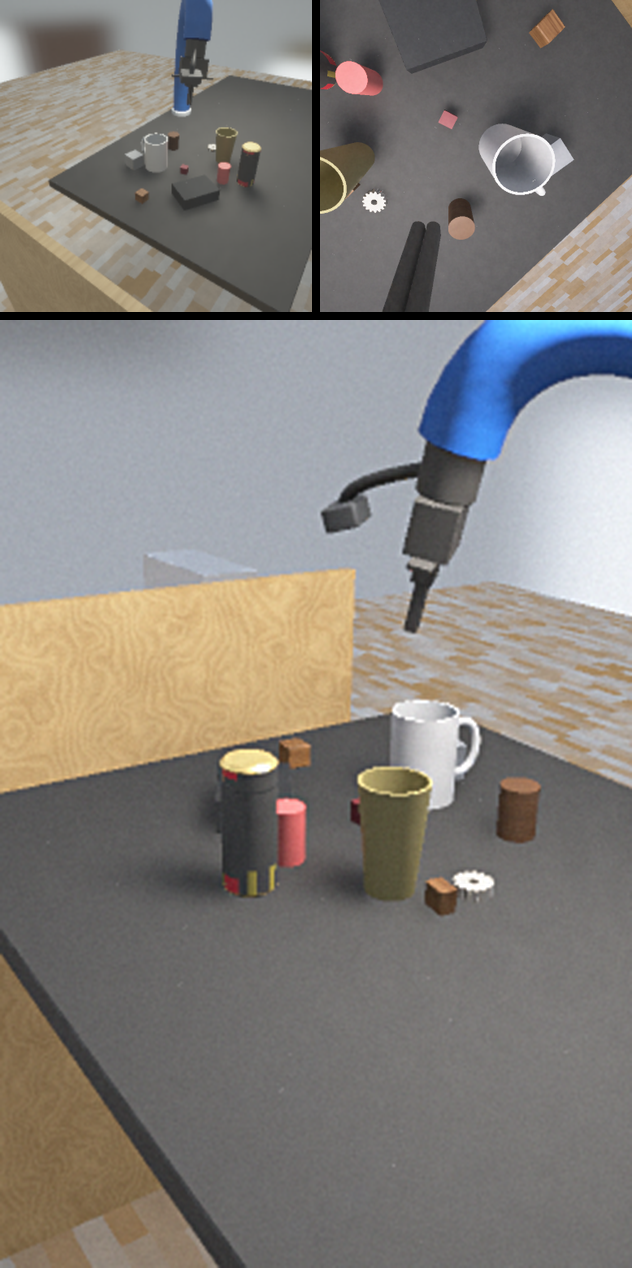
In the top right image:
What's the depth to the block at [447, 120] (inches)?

11.3 in

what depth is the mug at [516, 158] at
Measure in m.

0.338 m

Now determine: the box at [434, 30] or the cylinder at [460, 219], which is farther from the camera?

the cylinder

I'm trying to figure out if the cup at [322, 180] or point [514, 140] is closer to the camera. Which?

the cup at [322, 180]

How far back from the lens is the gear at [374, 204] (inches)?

12.7 in

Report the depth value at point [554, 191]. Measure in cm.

37.5 cm

